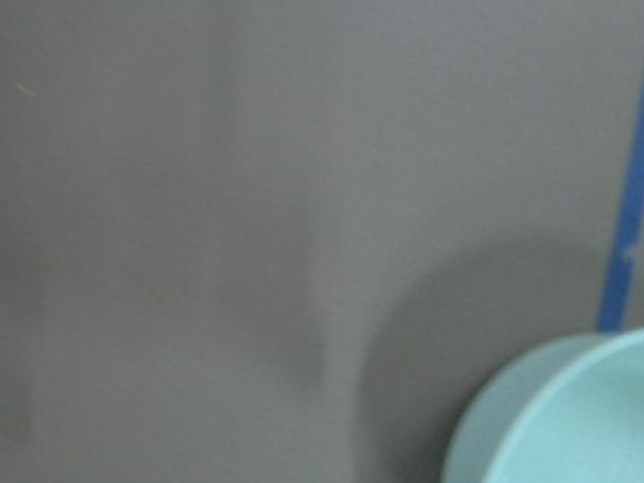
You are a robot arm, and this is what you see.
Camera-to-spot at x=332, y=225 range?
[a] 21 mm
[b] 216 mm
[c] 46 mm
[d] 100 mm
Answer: [b]
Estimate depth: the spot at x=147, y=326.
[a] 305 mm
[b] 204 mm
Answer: [b]
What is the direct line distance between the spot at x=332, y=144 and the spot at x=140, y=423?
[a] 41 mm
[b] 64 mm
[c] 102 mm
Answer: [c]
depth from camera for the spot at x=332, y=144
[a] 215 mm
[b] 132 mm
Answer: [a]
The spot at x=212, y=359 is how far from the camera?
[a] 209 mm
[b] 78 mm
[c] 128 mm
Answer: [a]
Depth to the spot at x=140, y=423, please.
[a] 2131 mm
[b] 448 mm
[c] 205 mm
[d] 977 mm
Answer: [c]
